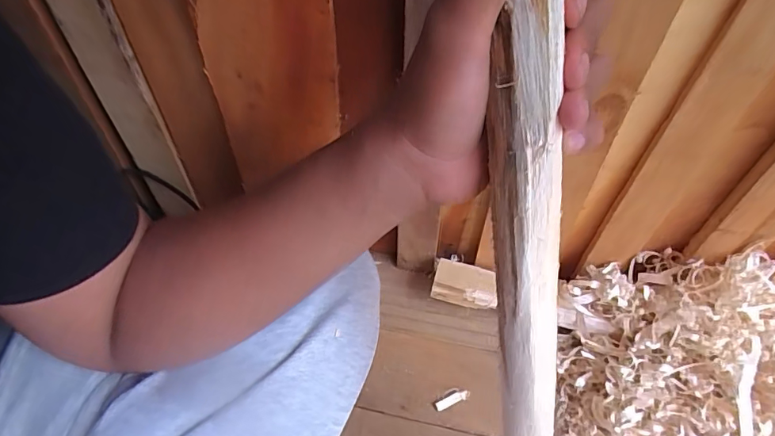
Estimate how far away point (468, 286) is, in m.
0.542
